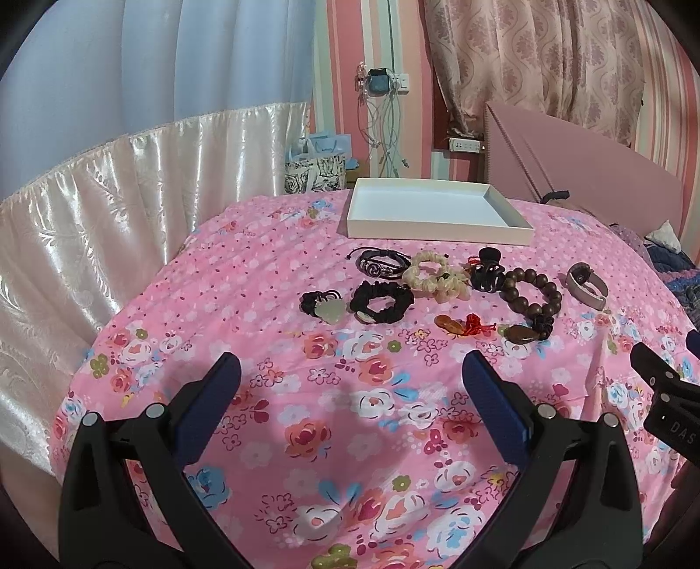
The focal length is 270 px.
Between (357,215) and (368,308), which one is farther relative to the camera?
(357,215)

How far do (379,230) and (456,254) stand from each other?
4.99 inches

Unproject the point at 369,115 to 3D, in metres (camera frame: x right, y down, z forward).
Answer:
(0.091, -0.727, 1.046)

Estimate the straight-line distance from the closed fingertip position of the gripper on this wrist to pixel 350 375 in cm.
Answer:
11.4

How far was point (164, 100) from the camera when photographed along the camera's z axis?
0.301 meters

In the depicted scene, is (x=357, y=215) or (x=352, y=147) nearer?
(x=357, y=215)

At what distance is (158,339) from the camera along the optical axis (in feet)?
0.833

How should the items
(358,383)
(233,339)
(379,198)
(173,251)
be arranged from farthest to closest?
(379,198)
(173,251)
(233,339)
(358,383)

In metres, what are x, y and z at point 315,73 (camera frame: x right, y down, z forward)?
(-0.150, -0.915, 0.942)

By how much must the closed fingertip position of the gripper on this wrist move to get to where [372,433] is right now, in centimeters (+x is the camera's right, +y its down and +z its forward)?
(1.8, 8.3, 5.3)

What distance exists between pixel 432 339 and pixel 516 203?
497mm

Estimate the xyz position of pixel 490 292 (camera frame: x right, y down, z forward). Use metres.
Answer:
(0.180, 0.017, 0.313)

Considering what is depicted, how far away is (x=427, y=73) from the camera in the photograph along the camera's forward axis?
2.913ft

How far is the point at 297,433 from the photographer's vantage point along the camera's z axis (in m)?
0.187

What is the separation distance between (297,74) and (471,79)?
30.03 inches

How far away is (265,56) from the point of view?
503 millimetres

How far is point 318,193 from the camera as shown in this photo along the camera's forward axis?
24.98 inches

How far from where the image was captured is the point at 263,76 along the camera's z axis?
53.4 centimetres

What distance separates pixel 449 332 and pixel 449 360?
0.039 m

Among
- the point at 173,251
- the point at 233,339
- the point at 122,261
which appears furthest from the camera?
the point at 173,251

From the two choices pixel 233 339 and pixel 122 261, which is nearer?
pixel 233 339

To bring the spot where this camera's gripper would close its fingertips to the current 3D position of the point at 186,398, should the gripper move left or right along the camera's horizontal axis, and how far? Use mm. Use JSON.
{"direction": "left", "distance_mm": 51}

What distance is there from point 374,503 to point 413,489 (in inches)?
1.22

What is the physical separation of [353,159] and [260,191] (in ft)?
1.849

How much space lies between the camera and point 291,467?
0.534 feet

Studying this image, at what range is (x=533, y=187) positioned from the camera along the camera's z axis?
0.987 m

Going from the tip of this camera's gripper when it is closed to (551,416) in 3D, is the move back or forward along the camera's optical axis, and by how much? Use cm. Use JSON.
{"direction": "back", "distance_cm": 7.5}
